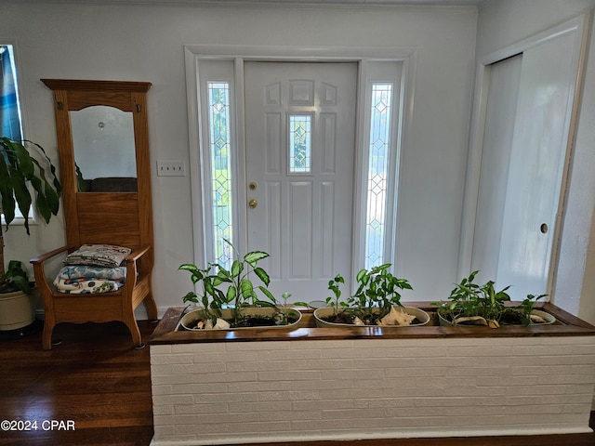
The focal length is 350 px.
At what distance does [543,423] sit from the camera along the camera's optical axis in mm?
1408

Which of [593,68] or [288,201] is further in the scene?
[288,201]

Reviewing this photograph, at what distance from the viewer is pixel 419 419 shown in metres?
1.38

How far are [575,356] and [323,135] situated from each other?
1869mm

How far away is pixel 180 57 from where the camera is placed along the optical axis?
232 centimetres

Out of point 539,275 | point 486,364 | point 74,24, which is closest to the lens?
point 486,364

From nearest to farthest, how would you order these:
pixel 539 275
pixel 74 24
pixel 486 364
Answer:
pixel 486 364, pixel 539 275, pixel 74 24

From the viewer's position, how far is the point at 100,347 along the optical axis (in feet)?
7.18

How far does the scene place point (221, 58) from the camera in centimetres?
237

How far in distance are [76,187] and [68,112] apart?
0.48 meters

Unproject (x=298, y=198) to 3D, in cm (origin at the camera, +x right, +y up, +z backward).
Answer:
(1, 18, -262)

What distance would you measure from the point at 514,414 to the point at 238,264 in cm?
125

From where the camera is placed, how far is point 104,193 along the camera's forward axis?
94.7 inches

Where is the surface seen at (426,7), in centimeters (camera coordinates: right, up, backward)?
(85, 142, -233)

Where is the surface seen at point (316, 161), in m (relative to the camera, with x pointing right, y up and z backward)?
(0.14, 0.45, -2.57)

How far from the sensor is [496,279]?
87.2 inches

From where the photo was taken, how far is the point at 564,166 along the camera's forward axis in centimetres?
166

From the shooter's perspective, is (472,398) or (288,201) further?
(288,201)

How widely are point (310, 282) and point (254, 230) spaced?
1.95 feet

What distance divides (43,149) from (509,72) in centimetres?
300

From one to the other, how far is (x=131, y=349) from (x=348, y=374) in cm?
149

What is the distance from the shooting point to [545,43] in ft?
5.82

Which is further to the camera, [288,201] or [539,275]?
[288,201]
